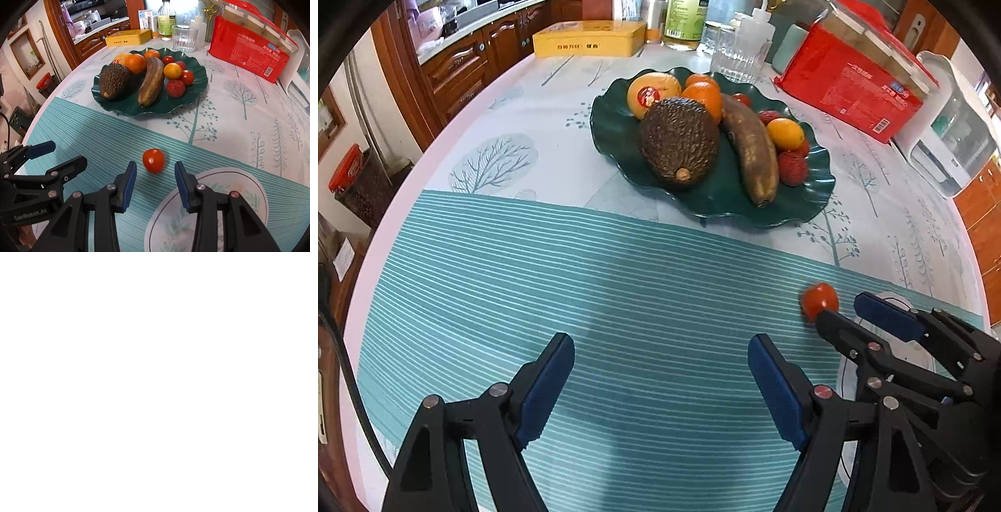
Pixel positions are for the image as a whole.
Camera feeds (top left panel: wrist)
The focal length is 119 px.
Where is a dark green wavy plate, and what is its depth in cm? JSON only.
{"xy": [195, 93], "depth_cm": 18.6}
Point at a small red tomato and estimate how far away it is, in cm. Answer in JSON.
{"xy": [153, 160], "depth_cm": 13.6}
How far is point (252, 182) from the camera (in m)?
0.13
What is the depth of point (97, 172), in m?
0.15
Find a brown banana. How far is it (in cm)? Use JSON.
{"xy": [151, 82], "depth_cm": 17.7}
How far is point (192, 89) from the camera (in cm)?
20.1
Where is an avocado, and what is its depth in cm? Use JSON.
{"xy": [114, 82], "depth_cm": 17.2}
